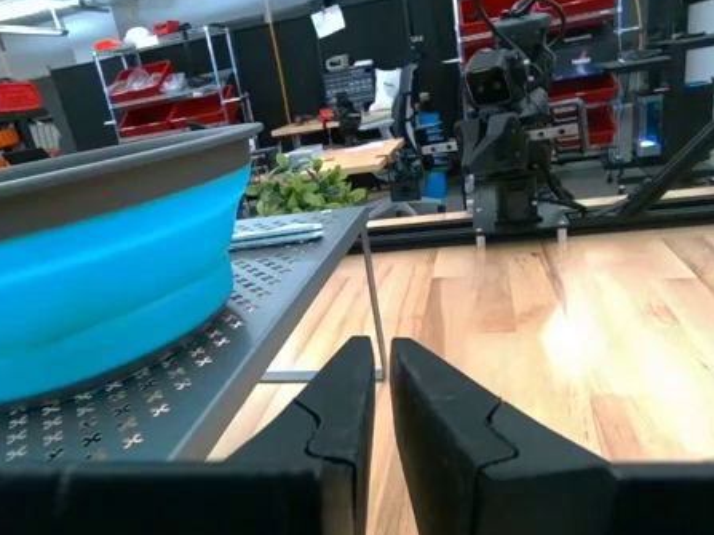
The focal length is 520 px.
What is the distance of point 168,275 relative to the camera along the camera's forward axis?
19.0 centimetres

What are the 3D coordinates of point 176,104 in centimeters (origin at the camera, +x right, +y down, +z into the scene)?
(-174.8, -157.4, 493.8)

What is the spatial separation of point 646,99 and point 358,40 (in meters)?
2.42

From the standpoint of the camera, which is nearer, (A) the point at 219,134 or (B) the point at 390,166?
(A) the point at 219,134

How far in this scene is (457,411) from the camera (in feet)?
0.24

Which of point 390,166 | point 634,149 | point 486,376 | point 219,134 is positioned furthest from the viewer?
point 634,149

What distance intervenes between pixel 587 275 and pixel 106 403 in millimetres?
543

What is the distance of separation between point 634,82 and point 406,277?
3905 millimetres

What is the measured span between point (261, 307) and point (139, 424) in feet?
0.30

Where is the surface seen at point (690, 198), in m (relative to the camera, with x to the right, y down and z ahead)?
(0.457, -0.094, 0.724)

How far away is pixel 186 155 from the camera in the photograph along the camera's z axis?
17.3cm

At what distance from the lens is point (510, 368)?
1.459 feet

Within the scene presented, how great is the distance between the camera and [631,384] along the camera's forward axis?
1.307 feet

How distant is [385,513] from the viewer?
0.32 meters

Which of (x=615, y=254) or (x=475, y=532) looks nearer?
(x=475, y=532)

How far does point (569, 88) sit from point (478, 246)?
3.89m

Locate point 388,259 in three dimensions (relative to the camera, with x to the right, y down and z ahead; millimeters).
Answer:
(45, -11, 757)

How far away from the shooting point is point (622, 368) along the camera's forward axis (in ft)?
1.38

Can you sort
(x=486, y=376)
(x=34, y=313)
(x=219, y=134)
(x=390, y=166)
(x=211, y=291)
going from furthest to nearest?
1. (x=390, y=166)
2. (x=486, y=376)
3. (x=211, y=291)
4. (x=219, y=134)
5. (x=34, y=313)

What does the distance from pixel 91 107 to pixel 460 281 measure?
17.952 ft

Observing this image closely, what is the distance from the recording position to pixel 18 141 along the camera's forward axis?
2611 millimetres

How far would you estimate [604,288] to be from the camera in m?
0.56
